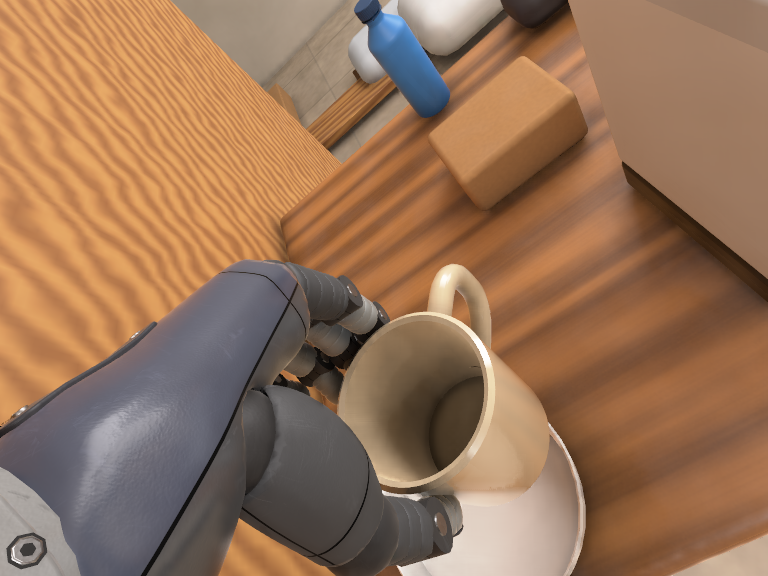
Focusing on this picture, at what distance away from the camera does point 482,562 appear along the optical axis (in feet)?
1.11

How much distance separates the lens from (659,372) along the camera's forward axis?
32.6 centimetres

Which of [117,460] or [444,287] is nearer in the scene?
[117,460]

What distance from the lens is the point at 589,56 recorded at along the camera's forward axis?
0.951 ft

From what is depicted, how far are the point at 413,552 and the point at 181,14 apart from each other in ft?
3.97

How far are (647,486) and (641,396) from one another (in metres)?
0.06

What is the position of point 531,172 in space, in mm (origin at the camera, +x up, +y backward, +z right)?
(117, -455, 149)

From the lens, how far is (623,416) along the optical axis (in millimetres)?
328

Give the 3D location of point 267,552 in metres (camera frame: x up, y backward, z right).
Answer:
(-0.196, -0.334, -0.086)

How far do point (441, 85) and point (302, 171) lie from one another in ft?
1.68

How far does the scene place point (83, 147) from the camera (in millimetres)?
449

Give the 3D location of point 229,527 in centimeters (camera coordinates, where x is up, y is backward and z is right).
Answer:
(-4.3, -8.0, -2.8)

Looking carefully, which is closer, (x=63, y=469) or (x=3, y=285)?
(x=63, y=469)

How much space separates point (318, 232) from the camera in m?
0.65

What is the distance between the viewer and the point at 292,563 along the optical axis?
1.134ft

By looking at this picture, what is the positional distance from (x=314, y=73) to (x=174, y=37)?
1.85 metres

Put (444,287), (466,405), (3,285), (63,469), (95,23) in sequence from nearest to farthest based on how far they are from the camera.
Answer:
(63,469)
(444,287)
(466,405)
(3,285)
(95,23)

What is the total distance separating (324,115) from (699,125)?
6.966ft

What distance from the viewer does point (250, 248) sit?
23.60 inches

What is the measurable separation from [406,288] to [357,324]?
314 mm

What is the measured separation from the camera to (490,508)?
0.35 metres

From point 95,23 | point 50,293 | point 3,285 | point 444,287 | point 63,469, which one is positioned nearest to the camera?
point 63,469

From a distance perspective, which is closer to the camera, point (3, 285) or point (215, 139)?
point (3, 285)
